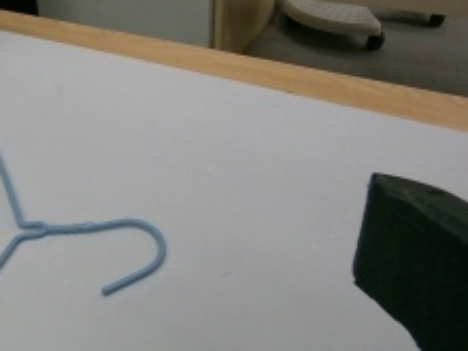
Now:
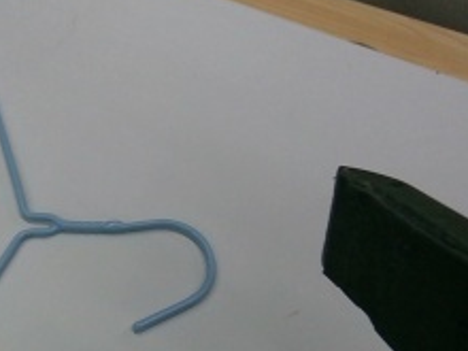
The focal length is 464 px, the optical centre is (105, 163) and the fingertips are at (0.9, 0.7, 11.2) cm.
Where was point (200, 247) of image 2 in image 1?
[153, 235]
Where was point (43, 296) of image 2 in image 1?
[33, 278]
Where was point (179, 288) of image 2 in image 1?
[137, 262]
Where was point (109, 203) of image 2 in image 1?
[86, 211]
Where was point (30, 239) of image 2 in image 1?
[25, 240]
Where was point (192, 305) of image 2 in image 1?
[148, 273]
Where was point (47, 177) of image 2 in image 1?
[39, 197]
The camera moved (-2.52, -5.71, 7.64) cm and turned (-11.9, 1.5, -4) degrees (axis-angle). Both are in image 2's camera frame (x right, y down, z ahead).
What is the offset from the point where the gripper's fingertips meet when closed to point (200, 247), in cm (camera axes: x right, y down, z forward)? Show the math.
Same point in image 1: (153, 235)
Lens distortion: small
With the camera's turn undone = (153, 235) rotated by (11.9, -1.5, 4) degrees = (139, 141)
Shift in y = 141 - 247 = -106 px
Pixels from centre = 141 - 163 = -22 px
Depth = (focal length · move down - pixels from centre · move ahead) / shift = (464 · (-5.71) - (-22) · 7.64) / (-106) = (-2649.44 - (-168.08)) / (-106) = -2481.36 / (-106) = 23.4 cm
Right of the camera = (x - centre x) · depth / focal length = (200 - 105) · 23.4 / 464 = 4.8 cm
Down from the camera = (y - centre y) · depth / focal length = (247 - 163) · 23.4 / 464 = 4.2 cm
From the fingertips = (right, down, depth) - fingertips = (4.8, 4.2, 23.4) - (0.9, 0.7, 11.2) = (3.9, 3.5, 12.2) cm
Between the fingers? no
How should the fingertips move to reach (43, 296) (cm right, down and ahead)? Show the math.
Same point in image 1: (33, 278)
Lens distortion: small
With the camera's turn undone = (33, 278) rotated by (11.9, -1.5, 4) degrees = (18, 174)
Shift in y = 174 - 296 = -122 px
Pixels from centre = 174 - 163 = 11 px
Depth = (focal length · move down - pixels from centre · move ahead) / shift = (464 · (-5.71) - 11 · 7.64) / (-122) = (-2649.44 - 84.04) / (-122) = -2733.48 / (-122) = 22.4 cm
Right of the camera = (x - centre x) · depth / focal length = (43 - 105) · 22.4 / 464 = -3.0 cm
Down from the camera = (y - centre y) · depth / focal length = (296 - 163) · 22.4 / 464 = 6.4 cm
From the fingertips = (right, down, depth) - fingertips = (-3.0, 6.4, 22.4) - (0.9, 0.7, 11.2) = (-3.9, 5.7, 11.2) cm
Between the fingers? no
